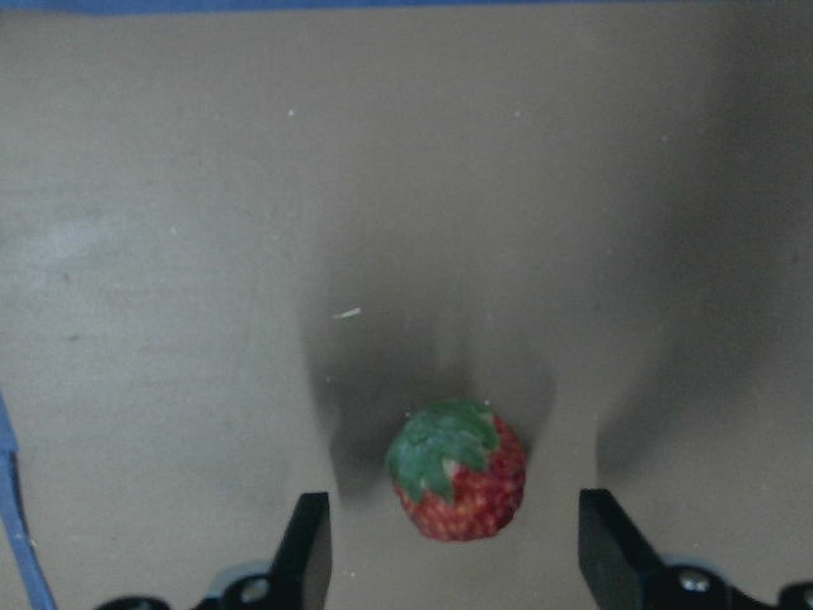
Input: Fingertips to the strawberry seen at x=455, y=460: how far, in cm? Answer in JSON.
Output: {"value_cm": 3.9}
